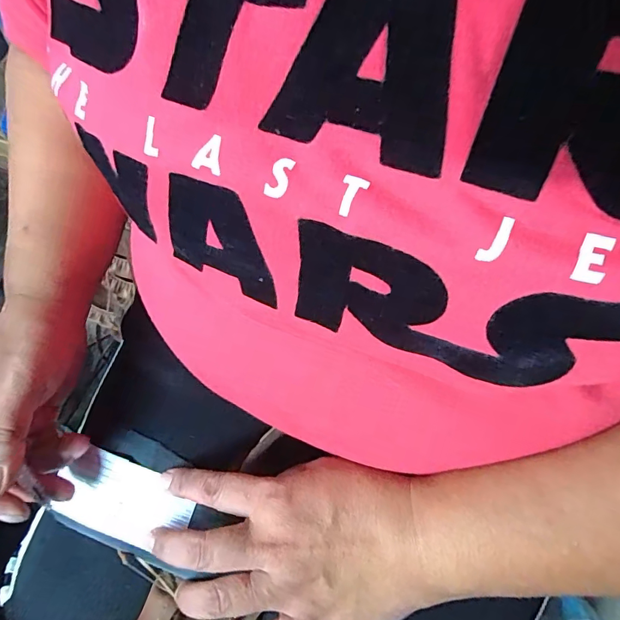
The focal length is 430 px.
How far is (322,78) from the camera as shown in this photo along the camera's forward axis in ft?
0.43

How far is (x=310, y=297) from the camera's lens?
0.553 ft

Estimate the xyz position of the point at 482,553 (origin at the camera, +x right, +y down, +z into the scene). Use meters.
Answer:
(0.076, 0.110, 0.197)

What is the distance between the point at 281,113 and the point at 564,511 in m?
0.20

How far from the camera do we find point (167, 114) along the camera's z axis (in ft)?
0.48

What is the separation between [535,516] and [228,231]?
182 millimetres

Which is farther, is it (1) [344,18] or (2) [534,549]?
(2) [534,549]

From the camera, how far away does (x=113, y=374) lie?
33.1 cm

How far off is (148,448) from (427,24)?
10.46 inches

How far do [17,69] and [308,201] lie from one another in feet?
0.89

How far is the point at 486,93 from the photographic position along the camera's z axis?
116 mm

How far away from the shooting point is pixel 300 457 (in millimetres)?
292

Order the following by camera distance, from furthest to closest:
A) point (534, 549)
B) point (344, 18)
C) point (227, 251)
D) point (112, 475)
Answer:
point (112, 475)
point (534, 549)
point (227, 251)
point (344, 18)

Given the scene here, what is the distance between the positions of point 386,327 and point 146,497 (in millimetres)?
198

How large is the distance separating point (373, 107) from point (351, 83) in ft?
0.03

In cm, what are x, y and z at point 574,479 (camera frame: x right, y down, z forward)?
(11.7, 7.6, 20.0)

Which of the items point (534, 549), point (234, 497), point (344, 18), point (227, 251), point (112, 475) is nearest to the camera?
point (344, 18)

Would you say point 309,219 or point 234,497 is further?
point 234,497

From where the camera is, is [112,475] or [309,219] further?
[112,475]

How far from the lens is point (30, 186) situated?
0.891 ft

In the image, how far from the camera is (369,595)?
0.21 meters

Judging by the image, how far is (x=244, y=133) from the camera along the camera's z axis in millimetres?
139

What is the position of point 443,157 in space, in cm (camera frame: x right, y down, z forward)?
(3.5, -4.1, 12.2)
